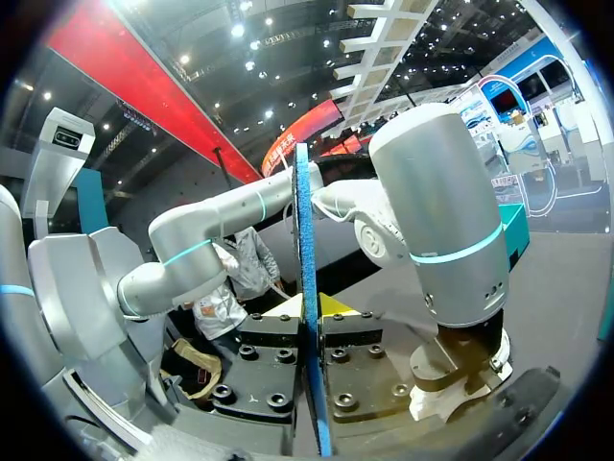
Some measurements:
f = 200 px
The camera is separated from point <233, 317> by 125cm.
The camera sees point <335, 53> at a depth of 432cm.
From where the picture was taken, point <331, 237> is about 271cm away.
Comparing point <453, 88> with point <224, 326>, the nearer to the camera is point <224, 326>.
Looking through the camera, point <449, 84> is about 555cm away.
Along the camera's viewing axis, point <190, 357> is 140cm out.
